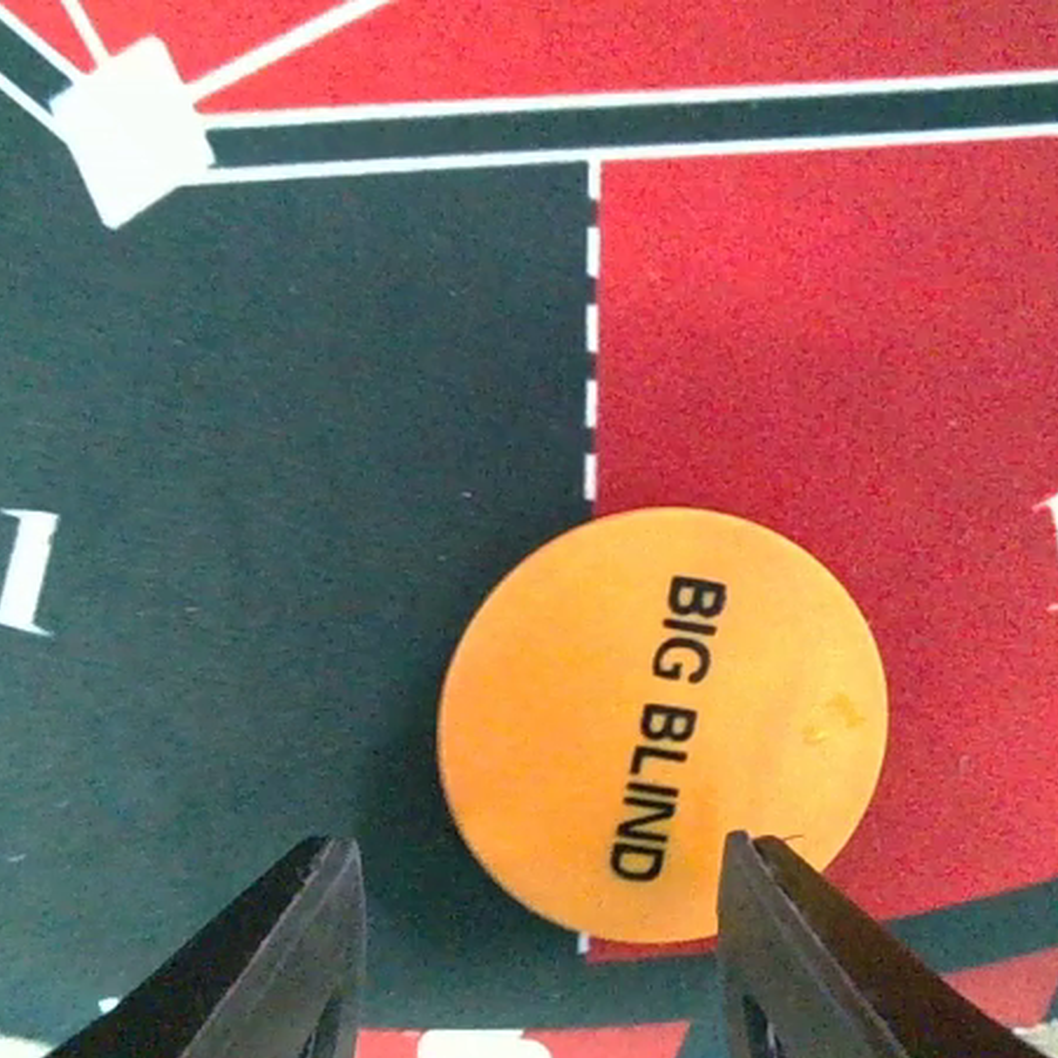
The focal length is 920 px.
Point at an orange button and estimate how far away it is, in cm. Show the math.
Position in the image: (667, 681)
Edges: (465, 837), (856, 603)
Apparent span = sqrt((856 - 465)^2 + (837 - 603)^2) = 456 px
True span ≈ 5.0 cm
Depth = focal length * true span / apparent span = 920 * 5.0 / 456 = 10.1 cm
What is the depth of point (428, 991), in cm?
10.7
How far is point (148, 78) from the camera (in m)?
0.088
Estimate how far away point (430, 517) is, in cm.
9.7
